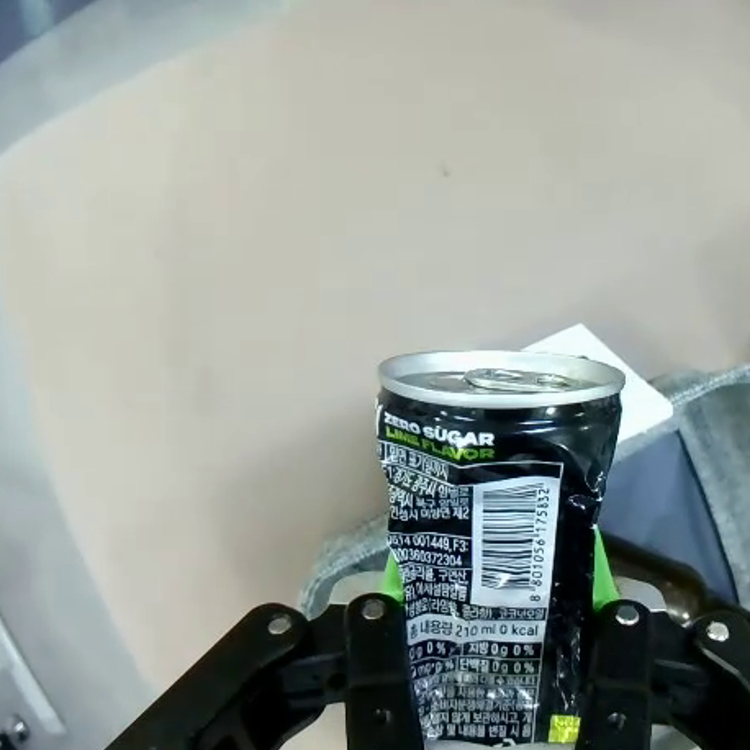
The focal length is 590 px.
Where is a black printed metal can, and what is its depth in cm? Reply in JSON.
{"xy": [495, 441], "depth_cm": 10.9}
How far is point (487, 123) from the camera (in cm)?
33.0
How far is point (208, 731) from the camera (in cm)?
8.2
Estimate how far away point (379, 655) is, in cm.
9.9
